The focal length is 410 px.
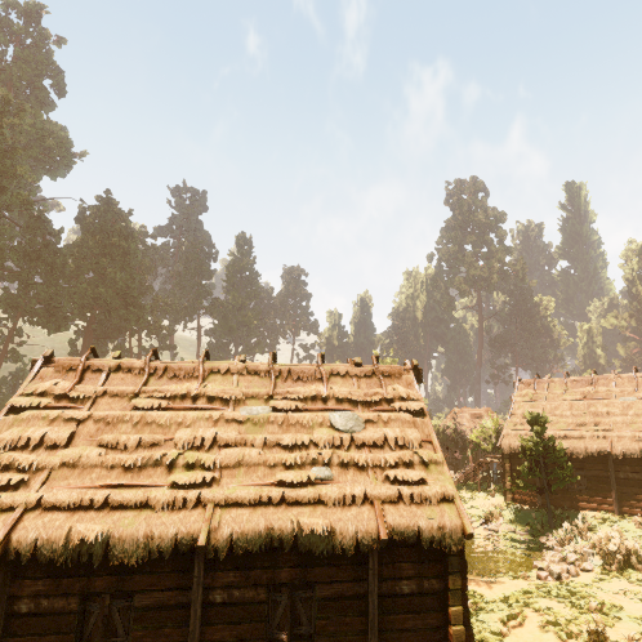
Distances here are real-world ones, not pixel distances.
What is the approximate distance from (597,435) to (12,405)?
2684 centimetres

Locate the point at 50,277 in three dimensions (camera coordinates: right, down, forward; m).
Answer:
(-28.31, -4.43, 45.95)

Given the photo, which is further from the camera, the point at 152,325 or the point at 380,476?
the point at 152,325

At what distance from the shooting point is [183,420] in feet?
39.4

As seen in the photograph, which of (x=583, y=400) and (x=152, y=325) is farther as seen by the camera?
(x=152, y=325)

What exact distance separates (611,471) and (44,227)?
182ft

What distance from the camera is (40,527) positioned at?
30.5 feet

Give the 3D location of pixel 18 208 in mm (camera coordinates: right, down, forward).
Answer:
(-29484, -10965, 43102)

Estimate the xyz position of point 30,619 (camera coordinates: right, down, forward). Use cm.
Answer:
(-612, 636, 909)

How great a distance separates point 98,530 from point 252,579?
11.5 ft

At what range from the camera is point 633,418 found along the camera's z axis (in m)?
22.1

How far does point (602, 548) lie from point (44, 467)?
21765mm

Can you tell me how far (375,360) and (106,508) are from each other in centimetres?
903

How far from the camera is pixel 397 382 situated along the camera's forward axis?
1421 cm

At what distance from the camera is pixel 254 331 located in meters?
76.1

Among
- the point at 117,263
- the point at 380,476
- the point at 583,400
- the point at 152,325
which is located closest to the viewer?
the point at 380,476

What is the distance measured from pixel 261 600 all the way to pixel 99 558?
11.8ft

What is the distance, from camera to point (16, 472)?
413 inches

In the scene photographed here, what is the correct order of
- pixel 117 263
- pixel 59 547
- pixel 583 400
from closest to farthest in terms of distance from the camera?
pixel 59 547 → pixel 583 400 → pixel 117 263

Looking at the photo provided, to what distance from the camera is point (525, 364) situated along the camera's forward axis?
74.0m

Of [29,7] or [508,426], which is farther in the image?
[29,7]

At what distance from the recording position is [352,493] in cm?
1016

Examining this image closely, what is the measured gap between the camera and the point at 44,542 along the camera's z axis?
9.09m
